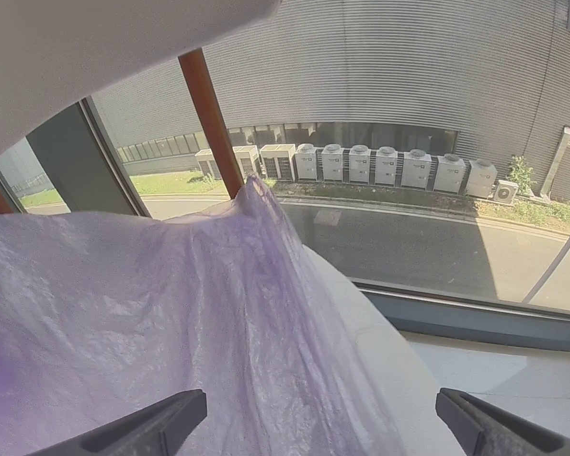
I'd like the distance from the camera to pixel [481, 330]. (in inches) The camera is 17.7 in from pixel [481, 330].
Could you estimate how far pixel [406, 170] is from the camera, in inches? Depth: 17.5 in.
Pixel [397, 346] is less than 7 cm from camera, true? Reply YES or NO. NO
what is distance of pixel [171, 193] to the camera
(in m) About 0.691 m from the camera.
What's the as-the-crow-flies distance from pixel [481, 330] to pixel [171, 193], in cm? Close to 88.7 cm.
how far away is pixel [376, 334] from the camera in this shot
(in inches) Close to 5.9 in.
